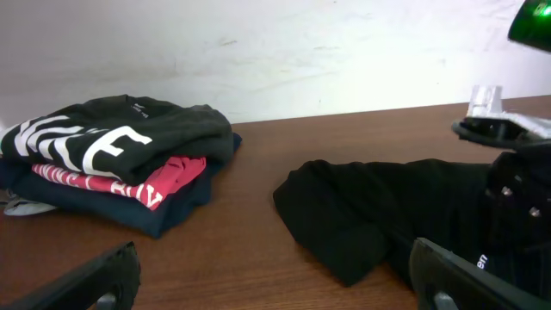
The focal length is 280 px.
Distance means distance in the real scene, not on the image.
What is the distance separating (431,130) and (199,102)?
1.557 feet

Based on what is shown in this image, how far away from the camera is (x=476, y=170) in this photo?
0.388 metres

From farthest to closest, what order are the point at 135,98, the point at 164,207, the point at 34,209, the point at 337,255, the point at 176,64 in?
the point at 176,64 > the point at 135,98 > the point at 34,209 > the point at 164,207 > the point at 337,255

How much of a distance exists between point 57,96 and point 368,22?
25.52 inches

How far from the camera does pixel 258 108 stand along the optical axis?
620mm

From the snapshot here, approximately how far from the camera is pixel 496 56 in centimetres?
60.2

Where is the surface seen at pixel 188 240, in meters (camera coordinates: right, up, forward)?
(-0.107, -0.102, 0.335)

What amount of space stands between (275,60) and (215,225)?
363 mm

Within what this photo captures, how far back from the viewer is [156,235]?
334 millimetres

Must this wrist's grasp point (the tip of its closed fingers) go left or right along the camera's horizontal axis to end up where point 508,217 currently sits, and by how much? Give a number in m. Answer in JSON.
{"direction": "right", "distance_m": 0.186}

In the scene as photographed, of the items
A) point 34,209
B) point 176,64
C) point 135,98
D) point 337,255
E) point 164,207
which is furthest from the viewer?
point 176,64

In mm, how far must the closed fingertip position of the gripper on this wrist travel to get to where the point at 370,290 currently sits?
215

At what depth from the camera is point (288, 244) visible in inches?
12.59

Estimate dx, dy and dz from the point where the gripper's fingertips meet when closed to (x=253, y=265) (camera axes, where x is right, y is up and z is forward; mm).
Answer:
(-24, -83, 203)

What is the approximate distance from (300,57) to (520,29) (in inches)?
15.79

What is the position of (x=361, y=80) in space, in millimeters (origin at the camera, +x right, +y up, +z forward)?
(182, 164, 606)

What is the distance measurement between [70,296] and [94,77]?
0.616m

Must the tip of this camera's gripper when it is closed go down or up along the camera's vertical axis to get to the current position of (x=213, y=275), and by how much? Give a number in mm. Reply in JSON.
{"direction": "down", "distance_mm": 91}

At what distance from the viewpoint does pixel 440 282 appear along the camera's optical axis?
78mm

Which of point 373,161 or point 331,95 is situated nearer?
point 373,161

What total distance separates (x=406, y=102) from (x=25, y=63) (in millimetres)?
791

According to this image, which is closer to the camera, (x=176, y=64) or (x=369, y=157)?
(x=369, y=157)

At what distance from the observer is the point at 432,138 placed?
0.511 m

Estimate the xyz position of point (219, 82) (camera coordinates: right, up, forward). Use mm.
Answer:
(-120, 154, 584)

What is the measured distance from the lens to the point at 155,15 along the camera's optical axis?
20.21 inches

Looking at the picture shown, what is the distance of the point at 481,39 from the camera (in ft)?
1.907
